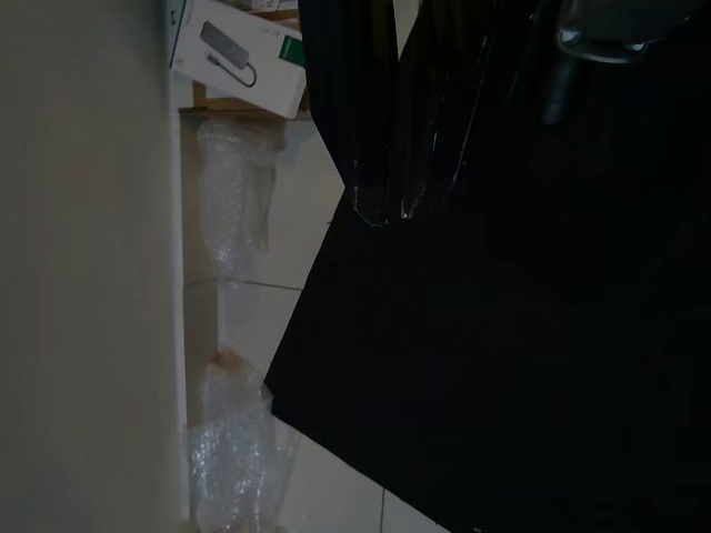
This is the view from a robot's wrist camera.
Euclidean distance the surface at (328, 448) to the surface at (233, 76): 59.9 cm
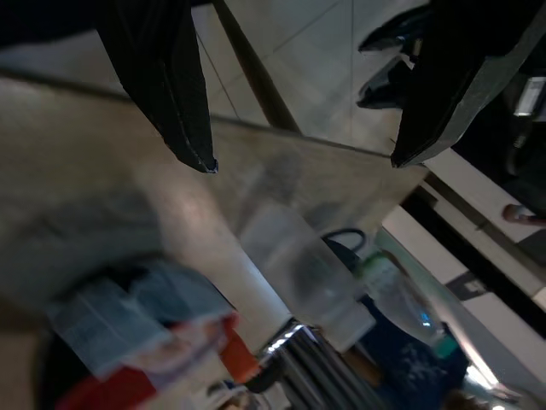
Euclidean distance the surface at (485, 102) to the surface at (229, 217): 21.0 cm
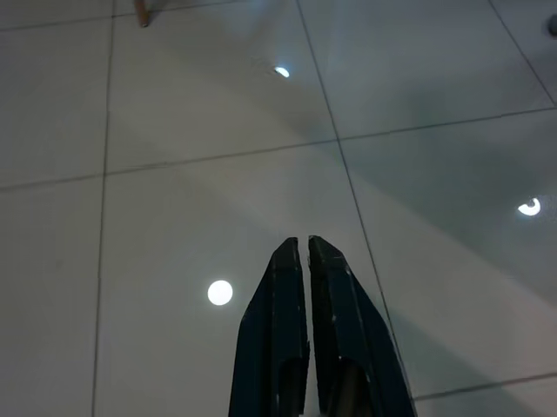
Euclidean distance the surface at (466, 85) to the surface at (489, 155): 22.3 cm
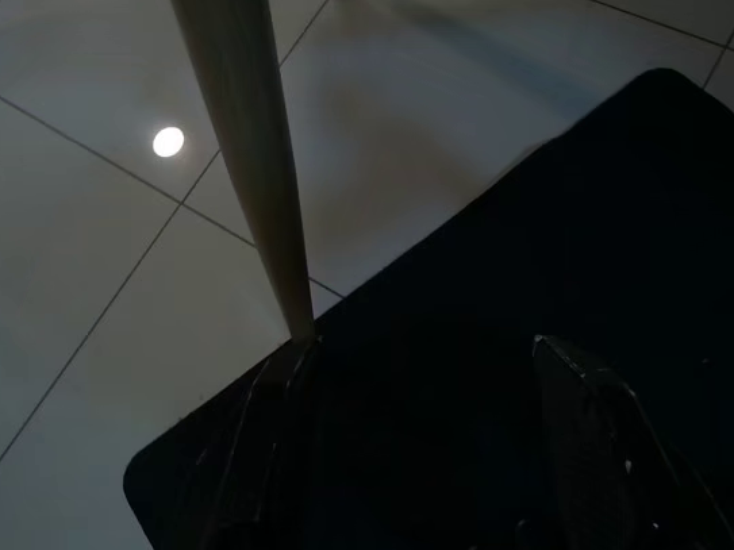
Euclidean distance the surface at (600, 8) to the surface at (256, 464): 90.3 cm
